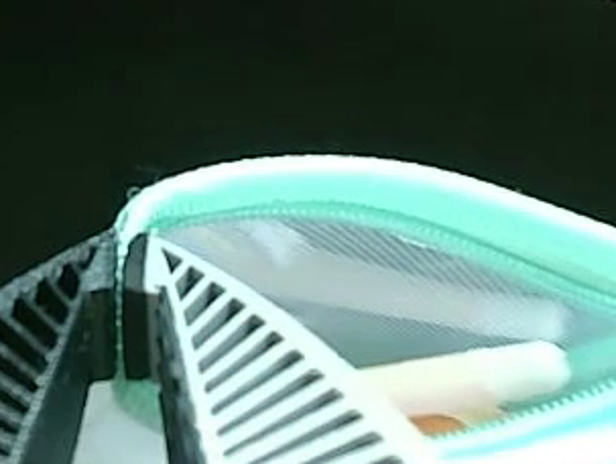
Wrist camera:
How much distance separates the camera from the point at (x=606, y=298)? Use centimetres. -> Its depth is about 18.1 cm.
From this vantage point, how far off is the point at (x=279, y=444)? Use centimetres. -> Maybe 9.5 cm.
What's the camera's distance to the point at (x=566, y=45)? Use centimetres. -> 31.0 cm or so.
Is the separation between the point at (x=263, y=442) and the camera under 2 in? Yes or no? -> No.
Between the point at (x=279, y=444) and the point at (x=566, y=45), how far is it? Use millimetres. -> Approximately 245 mm.
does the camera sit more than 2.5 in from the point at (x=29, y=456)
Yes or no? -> Yes.
